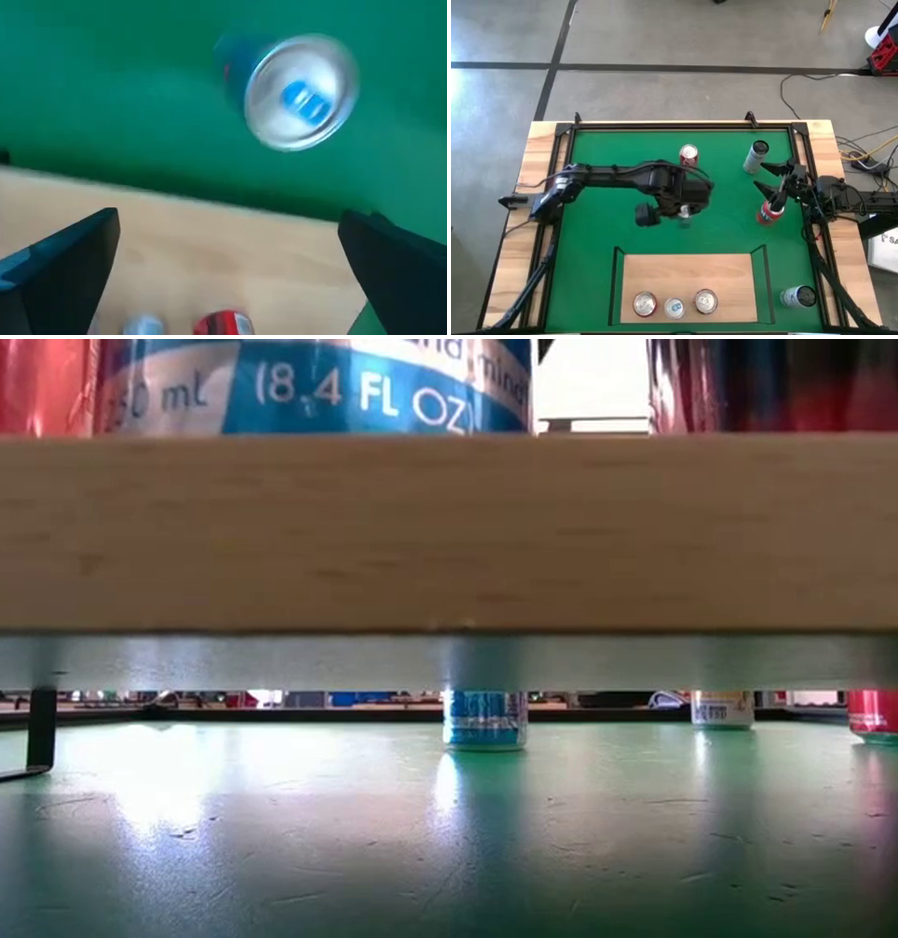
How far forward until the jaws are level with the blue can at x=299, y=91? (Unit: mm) Something like 51 mm.
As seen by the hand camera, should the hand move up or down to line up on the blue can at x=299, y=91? Up, toward the blue can at x=299, y=91.
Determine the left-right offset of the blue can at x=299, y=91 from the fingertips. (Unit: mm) Something like 35 mm to the right.
